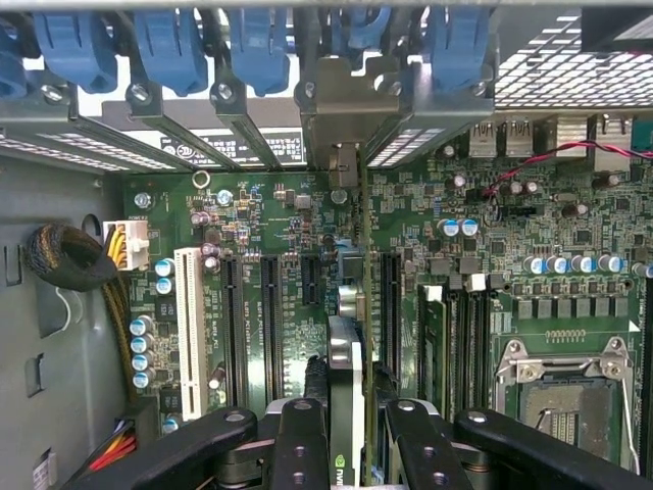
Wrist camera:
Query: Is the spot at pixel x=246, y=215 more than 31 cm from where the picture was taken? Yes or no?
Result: No
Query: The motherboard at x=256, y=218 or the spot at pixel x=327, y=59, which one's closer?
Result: spot at pixel x=327, y=59
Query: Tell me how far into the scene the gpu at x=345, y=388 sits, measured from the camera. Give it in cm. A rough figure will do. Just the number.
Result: 13
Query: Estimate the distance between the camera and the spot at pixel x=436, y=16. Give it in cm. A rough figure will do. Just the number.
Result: 8
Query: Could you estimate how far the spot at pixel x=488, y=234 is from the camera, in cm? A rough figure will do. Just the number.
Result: 21
